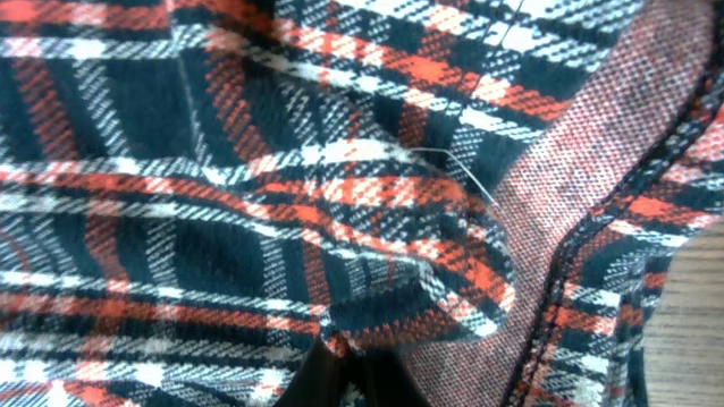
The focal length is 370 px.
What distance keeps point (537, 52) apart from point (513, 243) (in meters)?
0.037

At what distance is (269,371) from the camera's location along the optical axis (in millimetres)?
91

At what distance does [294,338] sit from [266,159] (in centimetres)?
4.7

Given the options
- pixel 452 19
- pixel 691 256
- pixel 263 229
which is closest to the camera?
pixel 452 19

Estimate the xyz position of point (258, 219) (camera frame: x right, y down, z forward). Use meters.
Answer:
(-0.021, 0.003, 0.076)

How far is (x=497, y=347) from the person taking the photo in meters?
0.083

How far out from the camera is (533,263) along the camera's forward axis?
0.078 m

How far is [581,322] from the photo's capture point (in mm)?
77

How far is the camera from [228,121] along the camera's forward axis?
0.199 feet

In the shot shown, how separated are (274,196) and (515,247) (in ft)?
0.166

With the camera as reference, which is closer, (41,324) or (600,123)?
(600,123)

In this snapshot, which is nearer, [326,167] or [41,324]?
[326,167]

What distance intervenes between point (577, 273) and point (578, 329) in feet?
0.040

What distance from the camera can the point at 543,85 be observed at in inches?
2.41

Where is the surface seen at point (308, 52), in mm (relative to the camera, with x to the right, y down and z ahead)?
(-9, -25, 60)

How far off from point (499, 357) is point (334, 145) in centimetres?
6.1

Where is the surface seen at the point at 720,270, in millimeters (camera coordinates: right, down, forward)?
(103, 19, 106)

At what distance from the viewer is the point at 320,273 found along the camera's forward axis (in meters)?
0.080

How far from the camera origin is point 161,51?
0.204 ft

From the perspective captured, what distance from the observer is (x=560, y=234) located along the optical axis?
0.248ft

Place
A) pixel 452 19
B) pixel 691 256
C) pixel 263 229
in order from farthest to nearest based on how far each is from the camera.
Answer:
pixel 691 256 → pixel 263 229 → pixel 452 19

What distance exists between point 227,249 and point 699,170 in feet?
0.300
